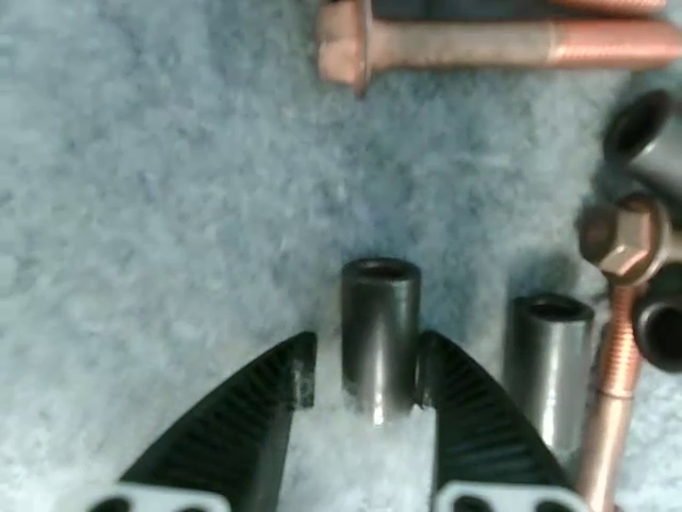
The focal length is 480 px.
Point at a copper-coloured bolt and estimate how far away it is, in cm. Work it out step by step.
Pixel: (629, 240)
Endpoints: (611, 208), (651, 276)
Size in the image = √((651 - 611)² + (276 - 208)²) = 79 px
Actual size ≈ 1.6 cm
Depth = focal length × actual size / size in the image = 480 × 1.6 / 79 = 9.7 cm
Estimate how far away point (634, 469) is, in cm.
13.2
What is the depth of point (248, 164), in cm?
10.5
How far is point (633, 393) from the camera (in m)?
0.12
